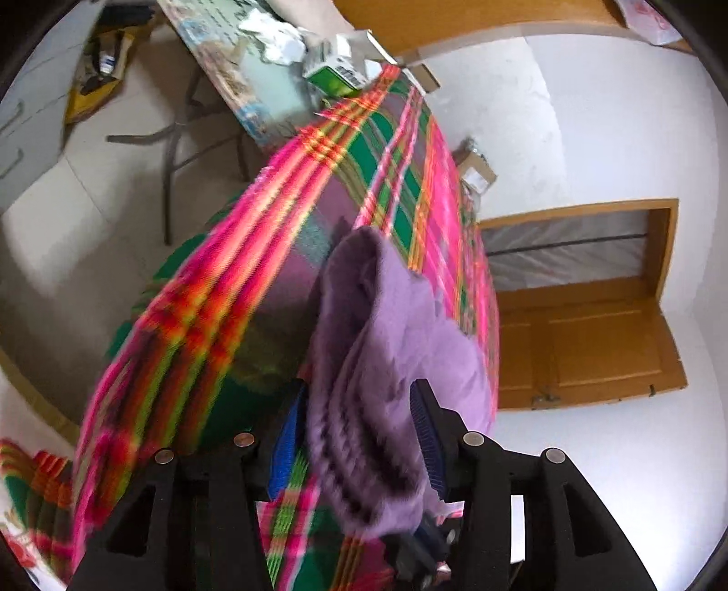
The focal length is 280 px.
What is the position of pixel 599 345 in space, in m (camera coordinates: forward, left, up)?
(1.339, -1.555, -0.213)

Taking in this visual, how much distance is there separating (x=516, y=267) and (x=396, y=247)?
210.3 centimetres

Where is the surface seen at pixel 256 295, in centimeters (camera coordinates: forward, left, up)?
(10.6, 4.2, 0.7)

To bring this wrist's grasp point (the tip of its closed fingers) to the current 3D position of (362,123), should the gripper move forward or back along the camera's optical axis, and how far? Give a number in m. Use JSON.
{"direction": "forward", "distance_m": 0.069}

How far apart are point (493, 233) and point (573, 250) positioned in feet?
2.208

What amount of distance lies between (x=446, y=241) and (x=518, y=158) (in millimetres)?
1229

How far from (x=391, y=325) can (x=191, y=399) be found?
0.284ft

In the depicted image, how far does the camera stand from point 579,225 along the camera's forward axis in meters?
1.459

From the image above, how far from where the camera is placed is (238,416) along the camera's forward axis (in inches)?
3.61

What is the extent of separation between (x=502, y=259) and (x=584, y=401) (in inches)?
47.84

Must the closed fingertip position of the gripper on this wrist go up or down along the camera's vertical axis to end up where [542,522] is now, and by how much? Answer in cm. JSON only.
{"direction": "down", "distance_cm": 1.9}

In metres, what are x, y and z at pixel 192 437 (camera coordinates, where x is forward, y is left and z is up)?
(0.074, 0.057, -0.042)

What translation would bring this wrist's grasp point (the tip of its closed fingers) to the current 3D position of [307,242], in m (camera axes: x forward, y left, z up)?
(0.004, 0.027, 0.070)

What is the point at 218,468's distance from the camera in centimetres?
6.0

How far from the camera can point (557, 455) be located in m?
0.060

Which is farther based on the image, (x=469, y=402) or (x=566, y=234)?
(x=566, y=234)

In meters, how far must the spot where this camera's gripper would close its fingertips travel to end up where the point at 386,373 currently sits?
0.021

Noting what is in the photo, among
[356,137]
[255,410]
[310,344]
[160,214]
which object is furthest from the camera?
[160,214]

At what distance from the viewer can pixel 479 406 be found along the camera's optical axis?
361mm

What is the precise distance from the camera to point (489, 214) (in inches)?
55.96

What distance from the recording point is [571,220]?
1.462 meters

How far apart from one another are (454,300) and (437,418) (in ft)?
0.994

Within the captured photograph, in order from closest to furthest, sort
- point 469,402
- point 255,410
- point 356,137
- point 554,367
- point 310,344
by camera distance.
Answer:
1. point 255,410
2. point 310,344
3. point 356,137
4. point 469,402
5. point 554,367

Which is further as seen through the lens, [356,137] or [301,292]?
[356,137]

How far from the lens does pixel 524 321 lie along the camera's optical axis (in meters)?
1.826

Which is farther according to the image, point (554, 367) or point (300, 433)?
point (554, 367)

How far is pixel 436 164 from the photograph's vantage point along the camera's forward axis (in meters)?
0.399
